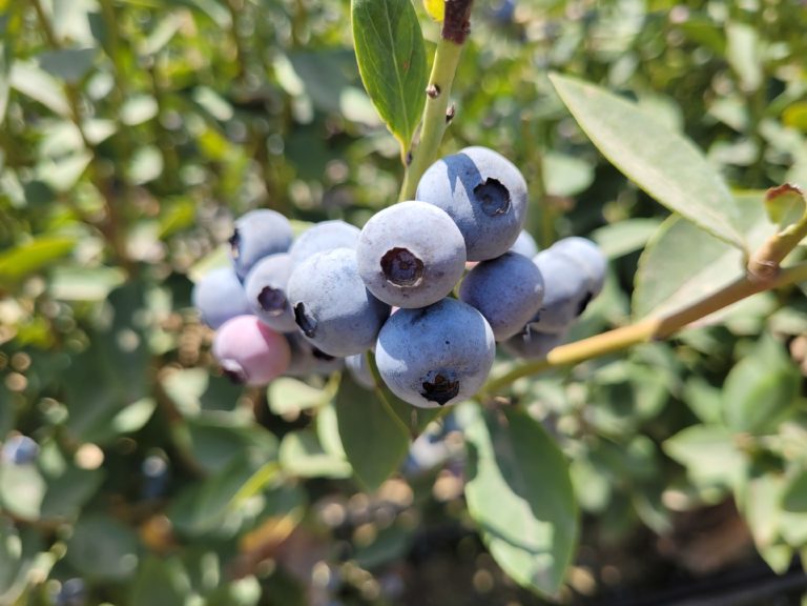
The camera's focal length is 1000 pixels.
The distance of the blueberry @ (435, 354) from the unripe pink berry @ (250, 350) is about 4.5 centimetres.
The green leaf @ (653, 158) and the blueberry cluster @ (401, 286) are 5.7 centimetres apart.
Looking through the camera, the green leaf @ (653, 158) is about 16.9 centimetres away.
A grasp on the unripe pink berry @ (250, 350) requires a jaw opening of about 1.4 centimetres.
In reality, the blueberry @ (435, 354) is 1.7 centimetres wide.
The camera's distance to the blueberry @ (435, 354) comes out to 13.9 centimetres.
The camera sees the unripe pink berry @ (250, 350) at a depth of 17.1 centimetres.
